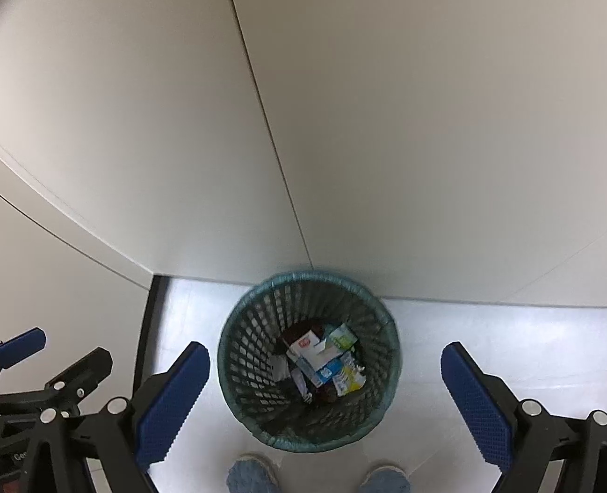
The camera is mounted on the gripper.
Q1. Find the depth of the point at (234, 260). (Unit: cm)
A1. 48.3cm

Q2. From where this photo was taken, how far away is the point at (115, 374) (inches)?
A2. 19.9in

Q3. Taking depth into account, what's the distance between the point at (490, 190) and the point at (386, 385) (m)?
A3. 0.295m

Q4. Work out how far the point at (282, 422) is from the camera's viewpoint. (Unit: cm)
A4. 40.8cm

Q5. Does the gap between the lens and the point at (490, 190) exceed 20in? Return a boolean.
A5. False

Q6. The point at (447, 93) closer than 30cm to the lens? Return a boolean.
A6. True

